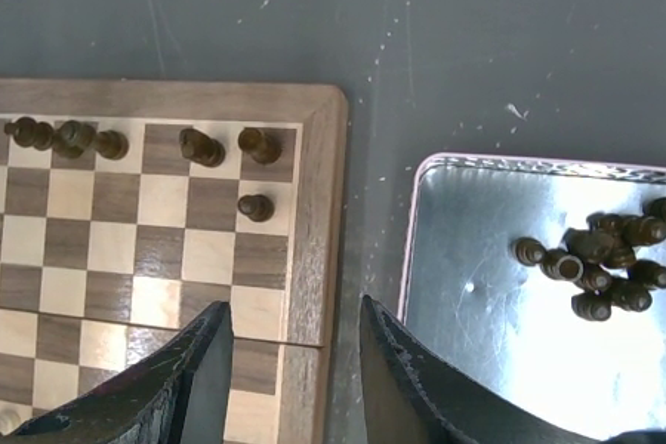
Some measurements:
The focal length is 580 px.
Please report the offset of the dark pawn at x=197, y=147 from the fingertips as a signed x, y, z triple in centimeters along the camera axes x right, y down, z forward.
(-5.4, -6.4, 14.8)
